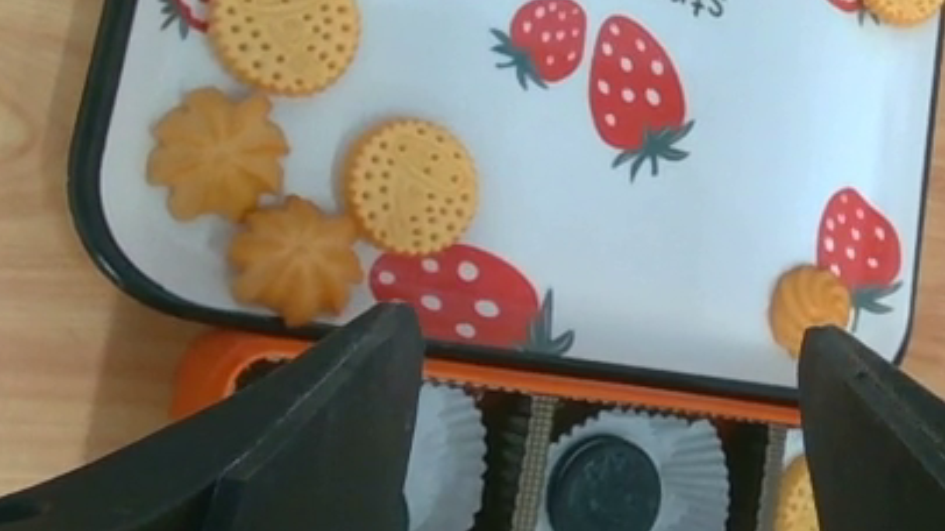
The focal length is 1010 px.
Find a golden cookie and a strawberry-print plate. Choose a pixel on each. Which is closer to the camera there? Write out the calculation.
Golden cookie: at (280, 3), depth ≈ 32.6 cm
Strawberry-print plate: at (617, 19), depth ≈ 40.5 cm
Compare the depths: 32.6 < 40.5
Closer to the camera: golden cookie
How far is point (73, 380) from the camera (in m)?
0.302
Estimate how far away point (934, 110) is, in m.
0.481
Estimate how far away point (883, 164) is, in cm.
47.8
